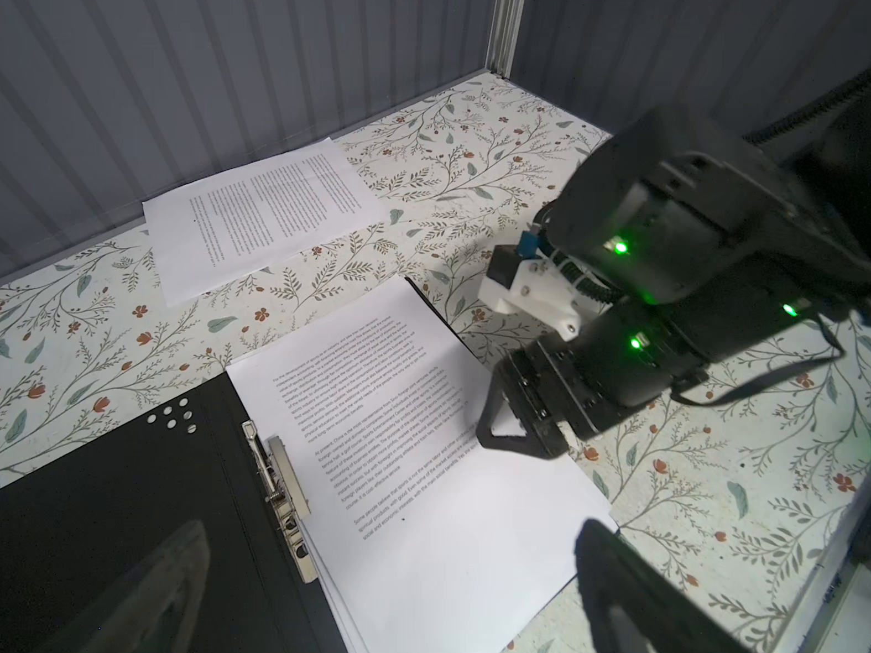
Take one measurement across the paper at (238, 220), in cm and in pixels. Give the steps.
Actual size ≈ 29.5 cm
Edges: (154, 255), (355, 172)
Apparent size = √((355 - 154)² + (255 - 172)²) = 217 px
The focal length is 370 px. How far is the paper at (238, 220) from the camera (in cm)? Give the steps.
Depth = focal length · actual size / apparent size = 370 · 29.5 / 217 = 50.3 cm
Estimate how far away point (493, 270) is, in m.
0.298
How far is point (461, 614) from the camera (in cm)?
26.8
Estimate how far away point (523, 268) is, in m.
0.283
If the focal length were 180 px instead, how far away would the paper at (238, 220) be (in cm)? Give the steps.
Depth = focal length · actual size / apparent size = 180 · 29.5 / 217 = 24.5 cm
